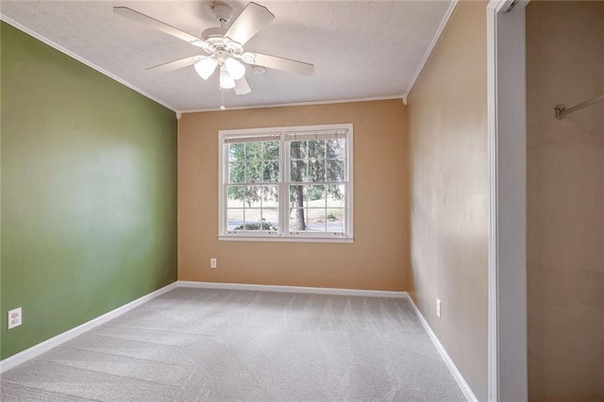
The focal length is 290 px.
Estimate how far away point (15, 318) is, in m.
2.127
